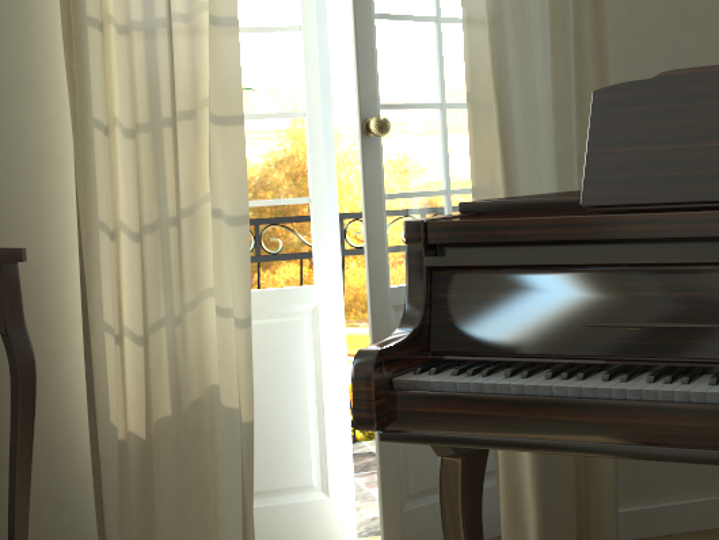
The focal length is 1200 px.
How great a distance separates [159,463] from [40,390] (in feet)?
1.38

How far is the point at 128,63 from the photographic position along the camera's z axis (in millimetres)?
3370

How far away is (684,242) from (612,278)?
0.16 metres

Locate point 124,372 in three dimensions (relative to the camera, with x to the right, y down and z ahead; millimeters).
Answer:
(-665, 288, 3424)

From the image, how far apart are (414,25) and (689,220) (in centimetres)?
185

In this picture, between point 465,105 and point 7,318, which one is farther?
point 465,105

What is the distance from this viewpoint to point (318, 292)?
13.4 ft

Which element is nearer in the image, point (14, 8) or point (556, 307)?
point (556, 307)

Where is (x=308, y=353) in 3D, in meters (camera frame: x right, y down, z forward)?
(-0.17, 0.28, 4.09)

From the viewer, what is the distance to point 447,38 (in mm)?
4016

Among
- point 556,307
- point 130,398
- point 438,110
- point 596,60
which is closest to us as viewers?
point 556,307

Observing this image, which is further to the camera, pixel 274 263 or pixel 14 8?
pixel 274 263

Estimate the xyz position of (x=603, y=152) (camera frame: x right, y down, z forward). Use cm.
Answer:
(50, -24, 246)

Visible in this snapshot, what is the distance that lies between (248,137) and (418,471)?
1.23 metres

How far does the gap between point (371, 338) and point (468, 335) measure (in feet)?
4.23

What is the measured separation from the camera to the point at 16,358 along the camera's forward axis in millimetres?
3167

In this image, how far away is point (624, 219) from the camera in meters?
2.34

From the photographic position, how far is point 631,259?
2.32 m

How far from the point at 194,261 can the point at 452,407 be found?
1.43 m

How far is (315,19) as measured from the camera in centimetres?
401

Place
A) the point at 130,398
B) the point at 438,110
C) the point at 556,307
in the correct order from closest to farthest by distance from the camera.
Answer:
the point at 556,307, the point at 130,398, the point at 438,110

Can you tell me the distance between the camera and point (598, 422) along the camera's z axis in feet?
7.17

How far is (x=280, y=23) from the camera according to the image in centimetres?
400
